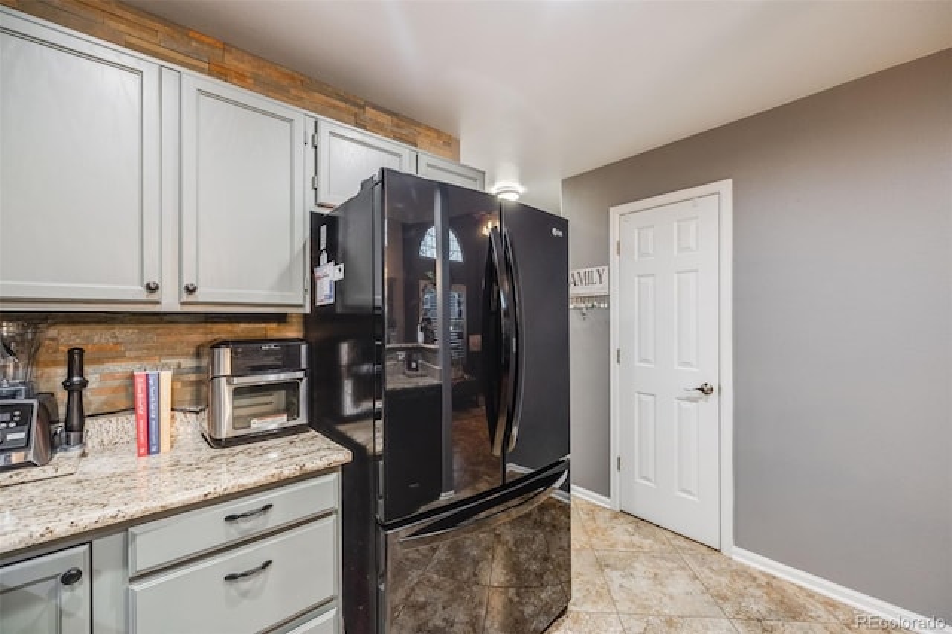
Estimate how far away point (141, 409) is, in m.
1.345
